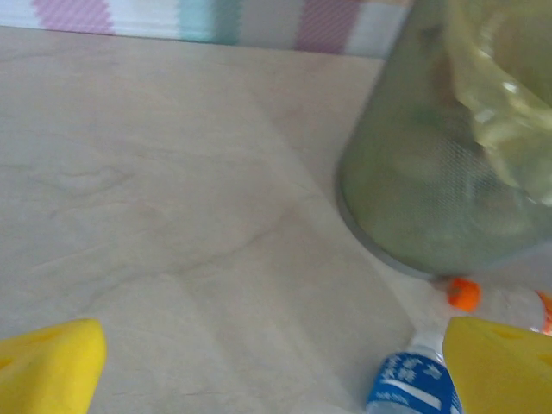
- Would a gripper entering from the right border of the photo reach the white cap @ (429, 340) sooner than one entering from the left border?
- yes
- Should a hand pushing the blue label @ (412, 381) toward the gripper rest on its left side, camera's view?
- no
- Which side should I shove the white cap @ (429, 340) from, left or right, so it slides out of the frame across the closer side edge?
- left
